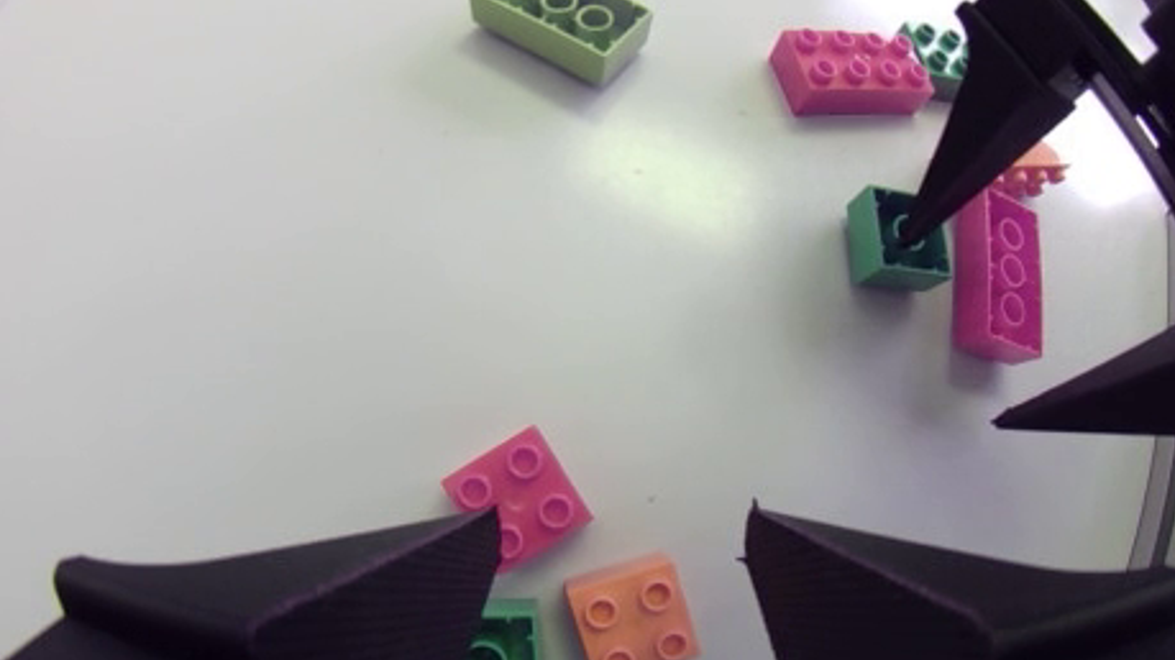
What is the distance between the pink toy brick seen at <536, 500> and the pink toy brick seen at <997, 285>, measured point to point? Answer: Around 181 millimetres, point to point.
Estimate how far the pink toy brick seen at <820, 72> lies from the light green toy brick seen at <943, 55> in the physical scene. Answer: About 75 millimetres.
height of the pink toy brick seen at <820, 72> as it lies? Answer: Its top is 23 millimetres up.
